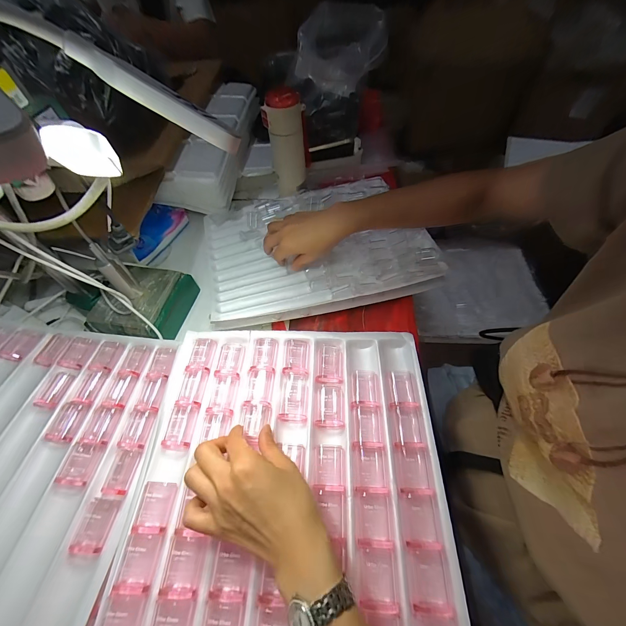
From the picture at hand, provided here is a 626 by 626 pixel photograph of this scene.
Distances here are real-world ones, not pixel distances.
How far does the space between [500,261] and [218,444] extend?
0.940 m

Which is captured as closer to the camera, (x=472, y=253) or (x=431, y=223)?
(x=431, y=223)

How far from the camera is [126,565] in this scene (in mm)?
250

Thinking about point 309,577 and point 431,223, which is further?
point 431,223

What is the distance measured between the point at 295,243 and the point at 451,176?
226 millimetres

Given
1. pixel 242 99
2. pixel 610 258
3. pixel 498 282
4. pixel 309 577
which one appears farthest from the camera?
pixel 498 282

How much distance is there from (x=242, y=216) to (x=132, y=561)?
0.526m

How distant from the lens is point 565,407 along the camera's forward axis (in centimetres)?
22.7

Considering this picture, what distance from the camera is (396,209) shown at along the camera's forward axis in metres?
0.377

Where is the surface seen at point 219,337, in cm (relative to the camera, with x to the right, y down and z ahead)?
(-12.5, 3.3, 38.2)

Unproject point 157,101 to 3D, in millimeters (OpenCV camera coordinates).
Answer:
(-87, -119, 161)

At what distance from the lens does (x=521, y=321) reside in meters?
0.784

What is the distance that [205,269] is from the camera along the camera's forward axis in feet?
1.683

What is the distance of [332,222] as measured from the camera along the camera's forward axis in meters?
0.387

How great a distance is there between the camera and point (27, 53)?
429 millimetres

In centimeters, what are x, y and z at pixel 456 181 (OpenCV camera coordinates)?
(18.5, -17.0, 36.9)

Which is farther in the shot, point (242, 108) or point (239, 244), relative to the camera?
point (242, 108)

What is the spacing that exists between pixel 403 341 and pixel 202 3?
3.963 feet

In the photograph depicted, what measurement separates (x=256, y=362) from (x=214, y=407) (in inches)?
2.71

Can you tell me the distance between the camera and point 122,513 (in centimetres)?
30.7

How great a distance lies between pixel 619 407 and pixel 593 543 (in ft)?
0.306

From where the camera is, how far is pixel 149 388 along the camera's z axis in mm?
383

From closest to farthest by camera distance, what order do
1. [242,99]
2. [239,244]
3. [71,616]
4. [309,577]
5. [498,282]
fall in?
[309,577]
[71,616]
[239,244]
[242,99]
[498,282]
